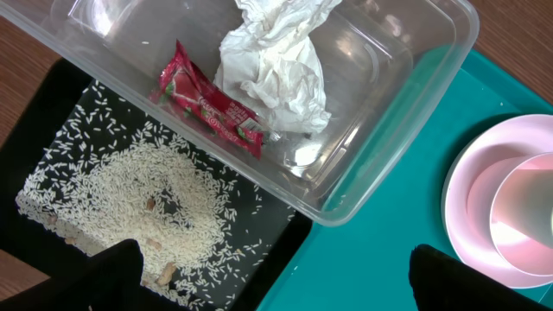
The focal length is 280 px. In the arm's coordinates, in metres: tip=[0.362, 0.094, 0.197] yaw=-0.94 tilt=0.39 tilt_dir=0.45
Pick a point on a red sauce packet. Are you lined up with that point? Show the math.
Red sauce packet: at (185, 85)
Spot straight below the gripper: (265, 193)
Gap right in the picture ≈ -0.073 m
Gap up in the picture ≈ 0.087 m
Picture right, in the arm's axes = (cos(yaw), sin(yaw)) = (cos(-0.94), sin(-0.94)) = (0.590, -0.808)
Picture up, in the arm's axes = (-sin(yaw), cos(yaw)) = (0.808, 0.590)
Move = gap right × picture right + gap up × picture up = -0.073 × (0.590, -0.808) + 0.087 × (0.808, 0.590) = (0.027, 0.110) m
Goal = tip + move = (0.362, 0.094) + (0.027, 0.110) = (0.389, 0.204) m
Length of the move = √(0.027² + 0.110²) = 0.113 m
Lined up (within 0.02 m)? 0.113 ≥ 0.02, so no
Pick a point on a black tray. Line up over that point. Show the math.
Black tray: at (33, 244)
Spot straight below the gripper: (265, 193)
Gap right in the picture ≈ -0.235 m
Gap up in the picture ≈ -0.073 m
Picture right, in the arm's axes = (cos(yaw), sin(yaw)) = (cos(-0.94), sin(-0.94)) = (0.590, -0.808)
Picture up, in the arm's axes = (-sin(yaw), cos(yaw)) = (0.808, 0.590)
Move = gap right × picture right + gap up × picture up = -0.235 × (0.590, -0.808) + (-0.073) × (0.808, 0.590) = (-0.198, 0.147) m
Goal = tip + move = (0.362, 0.094) + (-0.198, 0.147) = (0.164, 0.241) m
Length of the move = √((-0.198)² + 0.147²) = 0.247 m
Lined up before moving (within 0.02 m)? 0.247 ≥ 0.02, so no
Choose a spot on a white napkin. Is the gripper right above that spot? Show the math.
White napkin: at (270, 72)
Spot straight below the gripper: (265, 193)
Gap right in the picture ≈ 0.005 m
Gap up in the picture ≈ 0.098 m
Picture right, in the arm's axes = (cos(yaw), sin(yaw)) = (cos(-0.94), sin(-0.94)) = (0.590, -0.808)
Picture up, in the arm's axes = (-sin(yaw), cos(yaw)) = (0.808, 0.590)
Move = gap right × picture right + gap up × picture up = 0.005 × (0.590, -0.808) + 0.098 × (0.808, 0.590) = (0.082, 0.054) m
Goal = tip + move = (0.362, 0.094) + (0.082, 0.054) = (0.444, 0.148) m
Length of the move = √(0.082² + 0.054²) = 0.098 m
Lined up (within 0.02 m)? 0.098 ≥ 0.02, so no
